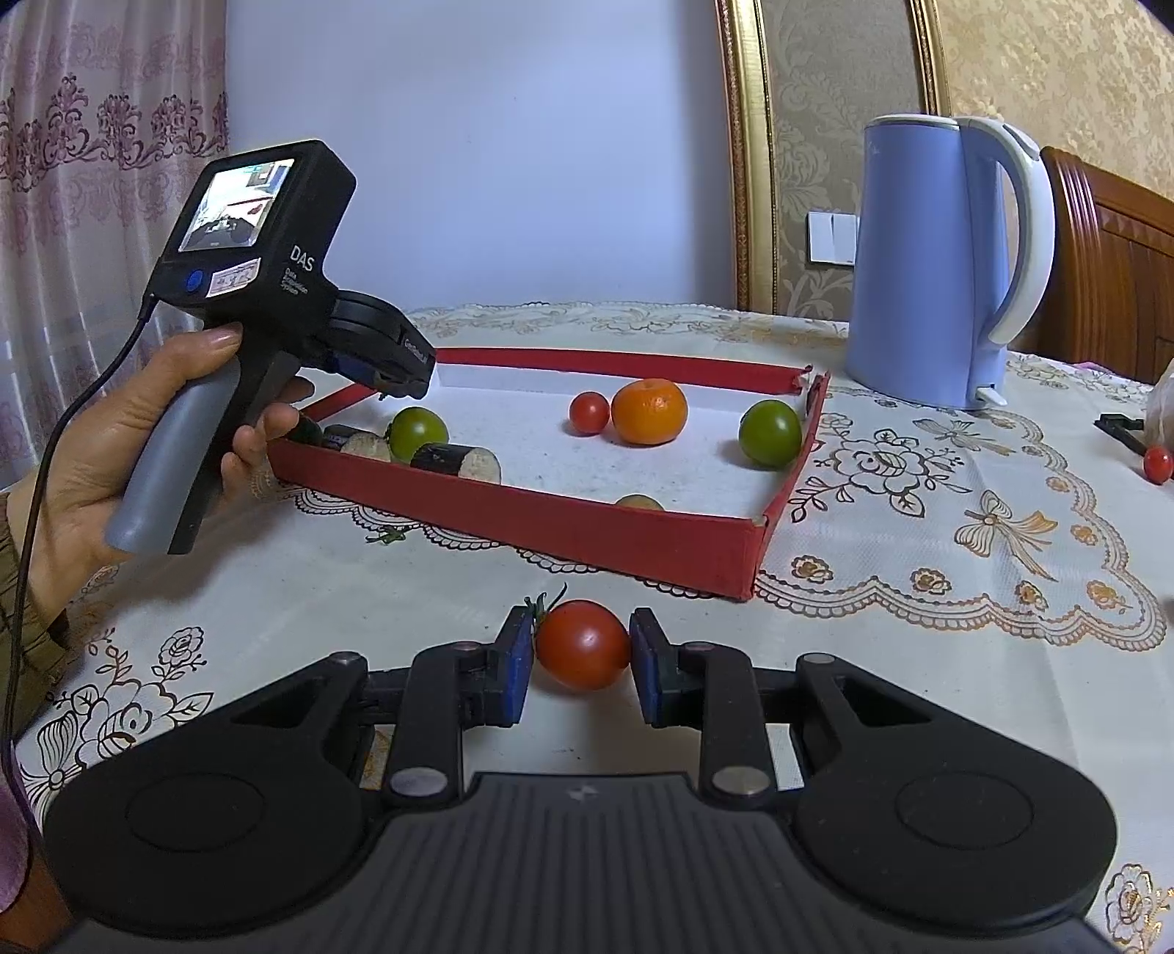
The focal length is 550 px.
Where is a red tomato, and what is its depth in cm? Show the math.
Location: (583, 644)
Edges: (582, 599), (582, 692)
Size in the image = 692 - 599 = 93 px
Physical size ≈ 2.4 cm
Depth = focal length · physical size / size in the image = 550 · 2.4 / 93 = 14.2 cm
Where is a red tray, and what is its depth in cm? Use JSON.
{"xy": [623, 529], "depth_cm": 20.4}
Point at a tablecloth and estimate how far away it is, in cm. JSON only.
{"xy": [916, 646], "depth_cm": 16.3}
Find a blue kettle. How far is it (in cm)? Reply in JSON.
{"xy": [947, 264], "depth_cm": 31.4}
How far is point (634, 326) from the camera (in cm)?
60.7
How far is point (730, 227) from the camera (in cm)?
92.4
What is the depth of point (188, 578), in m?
0.234
